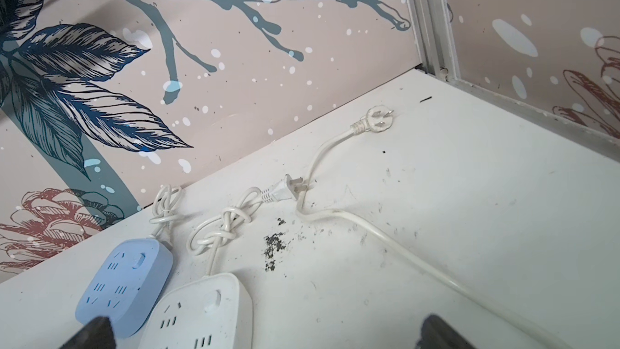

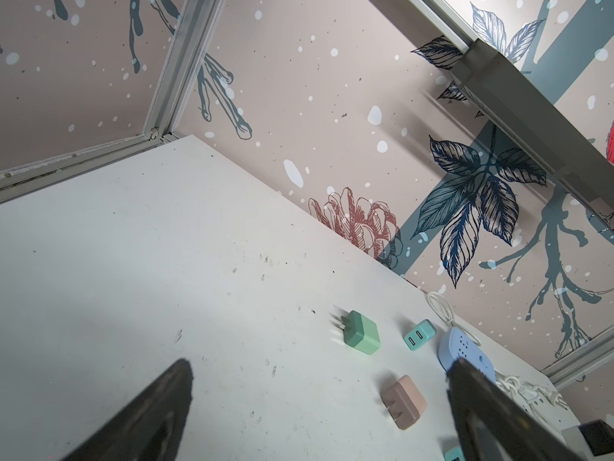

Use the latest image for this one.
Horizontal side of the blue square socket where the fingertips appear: left
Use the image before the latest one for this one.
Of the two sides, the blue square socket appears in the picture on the left.
